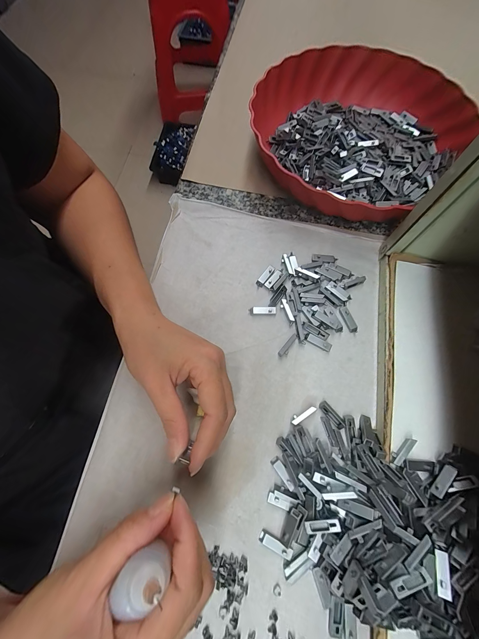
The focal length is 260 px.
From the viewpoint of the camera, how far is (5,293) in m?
0.16

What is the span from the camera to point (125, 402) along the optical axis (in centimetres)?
21.9

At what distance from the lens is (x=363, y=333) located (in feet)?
0.80

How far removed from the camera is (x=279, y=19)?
651mm

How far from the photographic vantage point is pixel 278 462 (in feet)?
0.67

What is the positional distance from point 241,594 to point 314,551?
0.06 metres

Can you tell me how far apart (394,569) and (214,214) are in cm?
32.3

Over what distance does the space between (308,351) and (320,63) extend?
0.37 metres

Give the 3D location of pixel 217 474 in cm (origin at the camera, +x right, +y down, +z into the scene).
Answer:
(-1.7, 12.3, 20.5)

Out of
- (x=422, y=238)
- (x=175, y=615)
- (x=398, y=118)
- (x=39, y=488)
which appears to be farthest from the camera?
(x=398, y=118)

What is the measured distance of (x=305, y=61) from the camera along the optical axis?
1.042 feet

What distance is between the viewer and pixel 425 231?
21.9 cm

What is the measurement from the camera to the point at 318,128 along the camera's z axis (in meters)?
0.30

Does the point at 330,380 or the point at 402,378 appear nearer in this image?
the point at 330,380

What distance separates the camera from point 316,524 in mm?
181

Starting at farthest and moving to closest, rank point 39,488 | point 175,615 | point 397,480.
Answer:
point 39,488 → point 397,480 → point 175,615

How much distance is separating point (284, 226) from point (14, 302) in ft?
0.80

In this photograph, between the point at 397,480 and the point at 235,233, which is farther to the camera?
the point at 235,233

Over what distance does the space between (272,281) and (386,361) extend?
125 mm

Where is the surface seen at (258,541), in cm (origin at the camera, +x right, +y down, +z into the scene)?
(1.4, 16.5, 19.1)

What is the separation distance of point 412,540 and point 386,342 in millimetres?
140

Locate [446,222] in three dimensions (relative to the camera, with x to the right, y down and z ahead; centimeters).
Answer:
(16.7, -7.8, 20.8)

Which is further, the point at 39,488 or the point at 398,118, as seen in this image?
the point at 398,118
